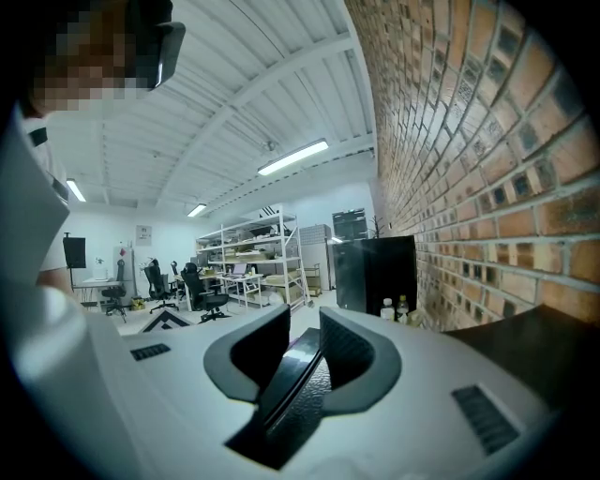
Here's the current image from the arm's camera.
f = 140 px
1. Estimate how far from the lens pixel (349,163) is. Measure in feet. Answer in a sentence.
In camera coordinates, pixel (349,163) has a depth of 8.3 feet.
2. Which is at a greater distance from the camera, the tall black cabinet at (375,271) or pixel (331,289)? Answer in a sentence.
When the tall black cabinet at (375,271) and pixel (331,289) are compared by camera distance, the farther is pixel (331,289).
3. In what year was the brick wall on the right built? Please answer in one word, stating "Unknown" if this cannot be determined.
Unknown
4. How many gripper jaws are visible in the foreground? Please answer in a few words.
Two gripper jaws.
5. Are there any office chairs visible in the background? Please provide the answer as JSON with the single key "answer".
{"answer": "yes"}
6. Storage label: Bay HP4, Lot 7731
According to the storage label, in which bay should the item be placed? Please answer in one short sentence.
The item should be placed in bay HP4.
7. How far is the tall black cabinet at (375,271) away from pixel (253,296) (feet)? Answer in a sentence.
Pixel (253,296) lies at a distance from the tall black cabinet at (375,271) of about 9.4 feet.
